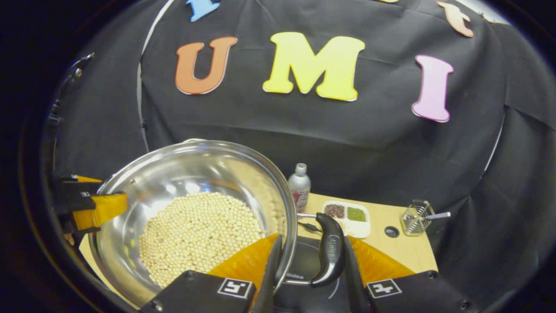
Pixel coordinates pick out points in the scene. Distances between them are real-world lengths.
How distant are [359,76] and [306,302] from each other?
765 millimetres

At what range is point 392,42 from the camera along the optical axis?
17.23 inches

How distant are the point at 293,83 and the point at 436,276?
0.708 meters

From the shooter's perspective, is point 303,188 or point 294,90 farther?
point 294,90

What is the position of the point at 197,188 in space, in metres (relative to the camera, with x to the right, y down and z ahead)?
(-0.126, 0.054, 0.255)

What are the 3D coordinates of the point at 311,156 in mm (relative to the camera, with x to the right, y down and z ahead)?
(135, 0, 729)

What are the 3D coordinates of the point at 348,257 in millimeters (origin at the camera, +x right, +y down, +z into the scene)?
(43, 75, 93)

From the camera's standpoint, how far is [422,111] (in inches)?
18.99

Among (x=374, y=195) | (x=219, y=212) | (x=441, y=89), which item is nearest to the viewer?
(x=219, y=212)

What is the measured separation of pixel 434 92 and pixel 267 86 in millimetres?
645

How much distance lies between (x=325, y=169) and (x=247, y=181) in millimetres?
547

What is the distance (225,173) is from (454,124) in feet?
2.615

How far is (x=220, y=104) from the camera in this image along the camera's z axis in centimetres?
71.9

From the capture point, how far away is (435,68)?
0.391 metres

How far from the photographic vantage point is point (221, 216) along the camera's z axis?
0.219 m

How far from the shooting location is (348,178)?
70.9 centimetres

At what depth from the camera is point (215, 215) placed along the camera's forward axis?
22.1 cm

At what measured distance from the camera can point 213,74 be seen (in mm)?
666

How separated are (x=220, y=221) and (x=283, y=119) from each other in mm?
562

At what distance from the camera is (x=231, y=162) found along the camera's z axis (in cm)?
25.1

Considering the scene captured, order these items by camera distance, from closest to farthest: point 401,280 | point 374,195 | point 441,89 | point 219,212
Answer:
point 401,280, point 219,212, point 441,89, point 374,195

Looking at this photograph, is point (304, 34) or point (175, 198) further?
point (304, 34)
